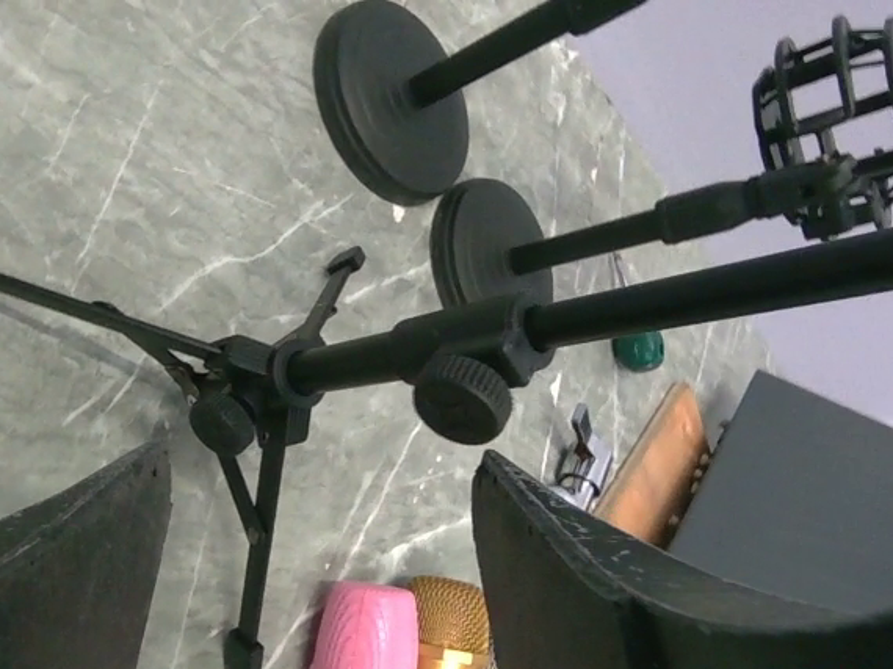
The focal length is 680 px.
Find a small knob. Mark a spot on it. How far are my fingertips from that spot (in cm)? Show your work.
Where the fingertips would meet: at (321, 460), depth ≈ 14.9 cm
Small knob: at (464, 398), depth ≈ 14.5 cm
Ahead = object depth - fingertip depth = 14.5 - 14.9 = -0.4 cm
Right of the fingertips ≈ 3.1 cm
Down from the fingertips ≈ -1.4 cm
Straight-line distance = √(ahead² + right² + down²) = √((-0.4)² + 3.1² + (-1.4)²) = 3.4 cm
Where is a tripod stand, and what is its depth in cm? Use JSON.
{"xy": [469, 351], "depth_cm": 15.1}
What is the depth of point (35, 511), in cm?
10.3
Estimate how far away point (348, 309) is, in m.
0.336
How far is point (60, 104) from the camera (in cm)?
24.6
